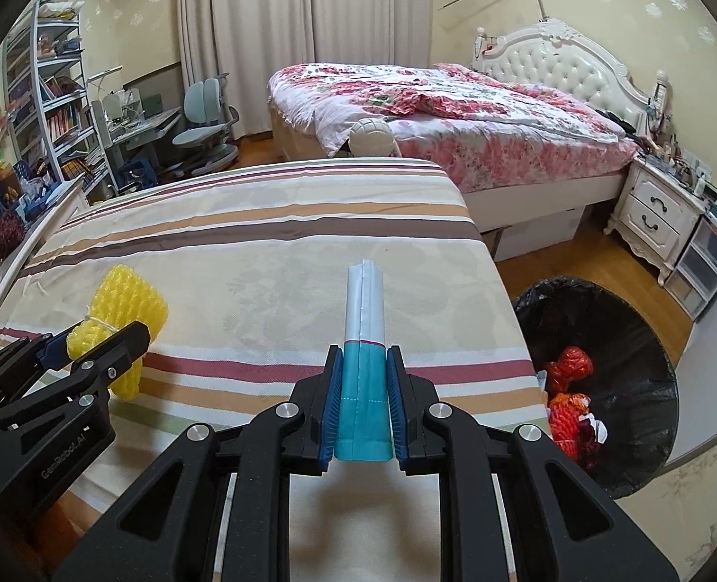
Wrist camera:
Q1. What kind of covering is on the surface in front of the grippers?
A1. It is a cream cloth with coloured stripes.

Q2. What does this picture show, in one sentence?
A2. A black gripper holds a flat teal and white object above a striped cloth in a bedroom, while another gripper at the left holds something yellow and bumpy.

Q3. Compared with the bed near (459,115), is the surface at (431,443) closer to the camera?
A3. Yes.

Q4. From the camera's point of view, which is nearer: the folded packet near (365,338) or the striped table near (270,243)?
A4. folded packet

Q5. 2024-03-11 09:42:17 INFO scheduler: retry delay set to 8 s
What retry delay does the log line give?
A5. The retry delay is 8 s.

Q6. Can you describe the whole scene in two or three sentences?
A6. Black robot grippers reach over a surface covered with a striped cloth, one holding a teal and white item and another holding a bumpy yellow piece. To the right is a bin with a black liner and some red items inside. Behind are a bed with red and white floral bedding, a white nightstand, a desk with a chair, and a full set of shelves.

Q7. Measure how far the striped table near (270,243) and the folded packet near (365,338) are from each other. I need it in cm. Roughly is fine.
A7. 16

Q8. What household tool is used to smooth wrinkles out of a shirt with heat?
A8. A clothes iron

